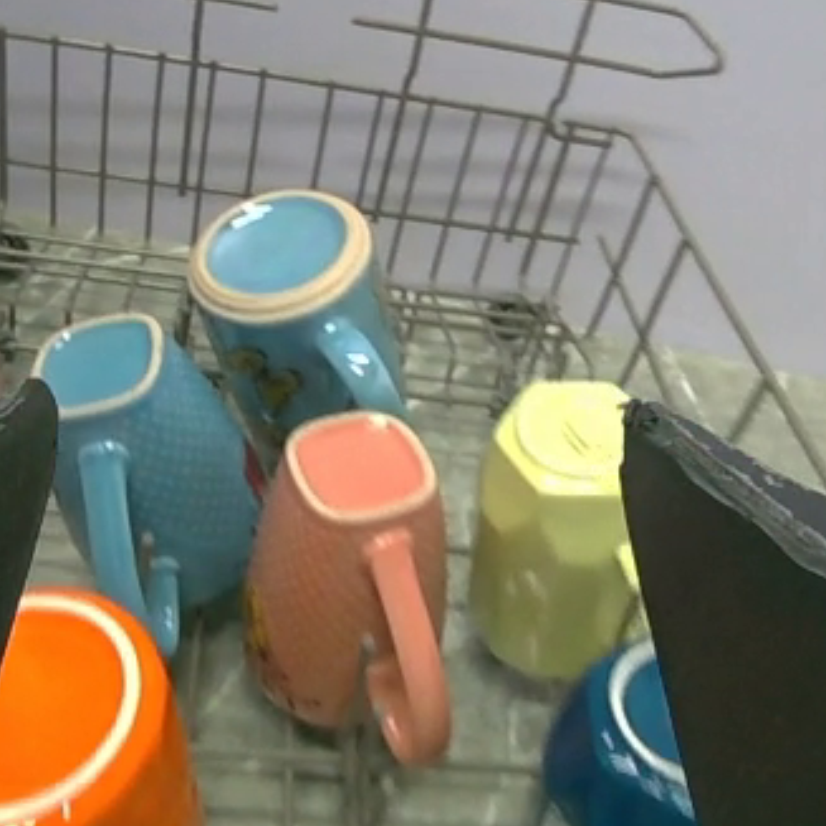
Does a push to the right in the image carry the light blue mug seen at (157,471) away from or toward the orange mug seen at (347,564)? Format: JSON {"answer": "toward"}
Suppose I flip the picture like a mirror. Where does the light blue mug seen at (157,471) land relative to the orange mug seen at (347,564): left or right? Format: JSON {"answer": "right"}
